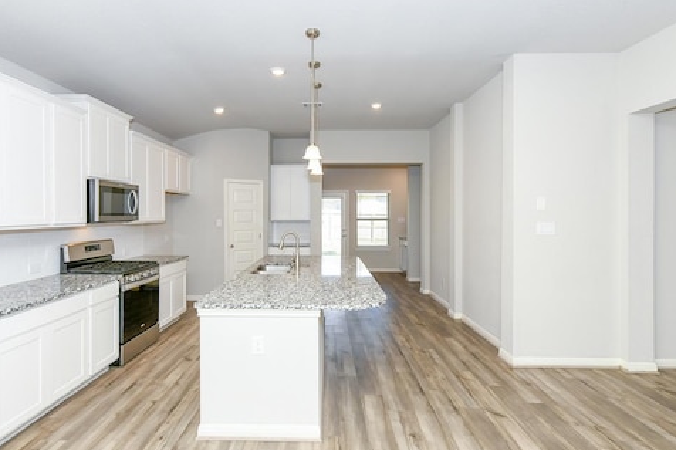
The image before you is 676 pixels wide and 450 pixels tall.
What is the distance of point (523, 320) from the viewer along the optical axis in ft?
12.8

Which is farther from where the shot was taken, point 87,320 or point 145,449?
point 87,320

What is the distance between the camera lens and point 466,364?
13.0 feet

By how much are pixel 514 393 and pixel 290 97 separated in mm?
3753

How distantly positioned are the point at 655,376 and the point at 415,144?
4531mm

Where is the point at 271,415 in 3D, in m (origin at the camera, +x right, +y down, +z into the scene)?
(-0.43, 1.21, 2.59)

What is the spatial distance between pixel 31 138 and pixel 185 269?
2.93 meters

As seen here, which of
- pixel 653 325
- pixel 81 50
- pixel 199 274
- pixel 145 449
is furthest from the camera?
pixel 199 274

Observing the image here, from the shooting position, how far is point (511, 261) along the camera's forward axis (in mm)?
3937

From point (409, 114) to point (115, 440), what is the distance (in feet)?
16.7

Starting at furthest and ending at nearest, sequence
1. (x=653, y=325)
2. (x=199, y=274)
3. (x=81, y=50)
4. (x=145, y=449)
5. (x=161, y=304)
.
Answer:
(x=199, y=274)
(x=161, y=304)
(x=653, y=325)
(x=81, y=50)
(x=145, y=449)

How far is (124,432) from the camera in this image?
8.57ft

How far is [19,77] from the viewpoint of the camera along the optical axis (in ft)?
10.7

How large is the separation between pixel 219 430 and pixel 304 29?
112 inches

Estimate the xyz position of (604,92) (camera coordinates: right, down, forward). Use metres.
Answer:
(2.43, -1.22, 3.88)

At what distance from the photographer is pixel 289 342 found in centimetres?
258

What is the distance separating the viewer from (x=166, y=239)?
6.15 metres

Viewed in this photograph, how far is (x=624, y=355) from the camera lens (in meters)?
3.87

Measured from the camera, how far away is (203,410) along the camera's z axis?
2.57 metres

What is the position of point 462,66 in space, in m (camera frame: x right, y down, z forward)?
(1.19, -1.54, 4.01)

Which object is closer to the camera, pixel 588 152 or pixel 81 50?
pixel 81 50

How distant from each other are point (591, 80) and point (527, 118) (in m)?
0.66
